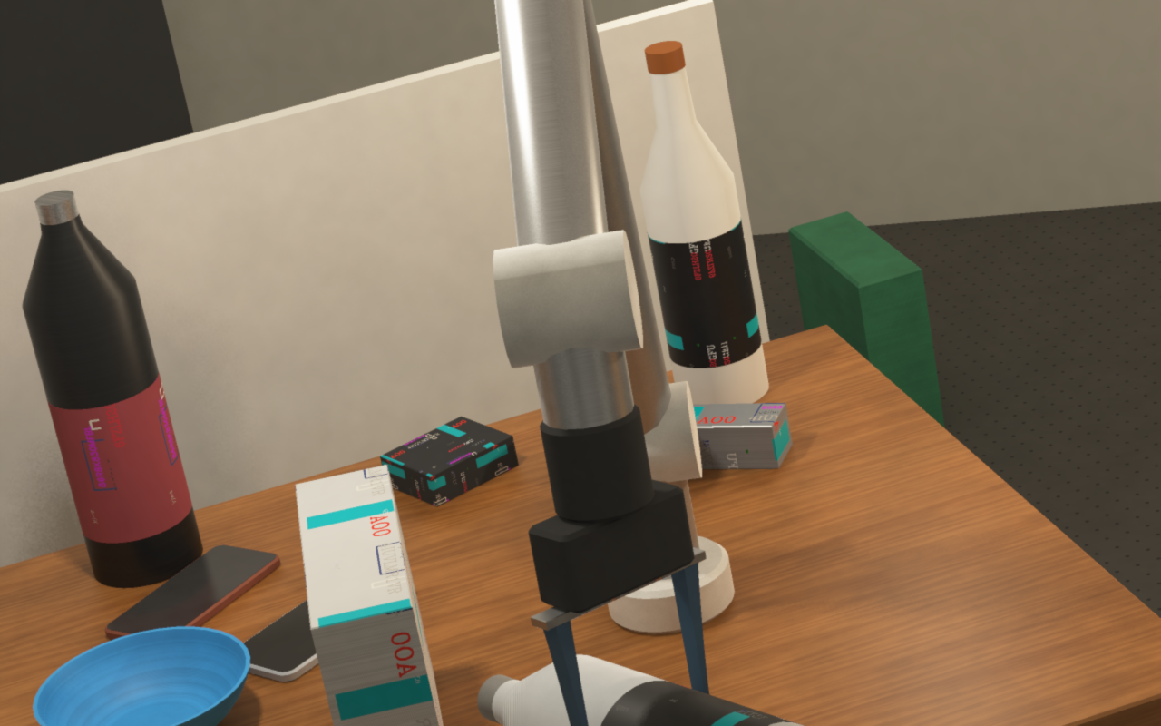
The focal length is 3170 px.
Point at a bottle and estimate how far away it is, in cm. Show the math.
Pixel: (698, 247)
Opposite edges: (662, 42), (724, 403)
Size in pixels = √((724 − 662)² + (403 − 42)²) = 366 px
Real size ≈ 30.0 cm
Distance = focal length × real size / size in pixels = 3170 × 30.0 / 366 = 259.8 cm
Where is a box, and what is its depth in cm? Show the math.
Pixel: (365, 603)
Opposite edges: (310, 618), (415, 594)
Size in pixels = √((415 − 310)² + (618 − 594)²) = 108 px
Real size ≈ 6.8 cm
Distance = focal length × real size / size in pixels = 3170 × 6.8 / 108 = 199.6 cm
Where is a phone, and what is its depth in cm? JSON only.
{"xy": [197, 591], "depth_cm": 242.5}
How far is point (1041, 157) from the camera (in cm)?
467.8
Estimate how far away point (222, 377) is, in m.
2.772
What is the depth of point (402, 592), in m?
2.013
